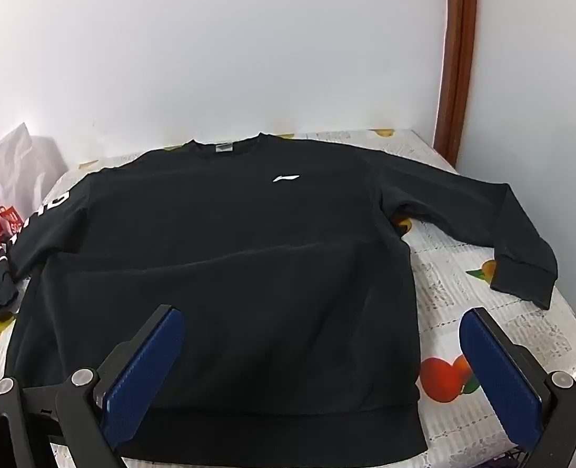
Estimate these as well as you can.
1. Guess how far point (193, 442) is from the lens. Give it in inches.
It's roughly 9.2in from the lens.
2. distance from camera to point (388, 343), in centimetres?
Approximately 28.0cm.
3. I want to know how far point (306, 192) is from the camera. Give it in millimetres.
Depth: 515mm.
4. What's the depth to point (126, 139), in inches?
Its depth is about 27.3in.
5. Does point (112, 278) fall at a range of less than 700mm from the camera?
Yes
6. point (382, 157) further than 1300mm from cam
No
